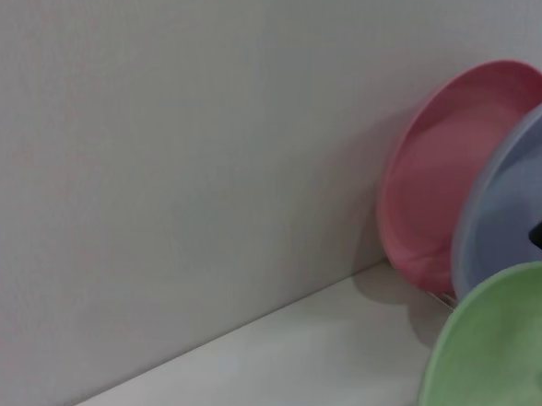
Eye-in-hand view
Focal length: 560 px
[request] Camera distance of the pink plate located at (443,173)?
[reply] About 47.0 cm.
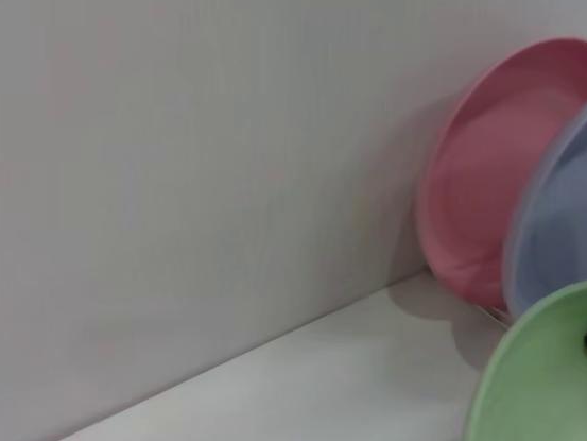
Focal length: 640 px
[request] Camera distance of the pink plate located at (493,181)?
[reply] About 47.4 cm.
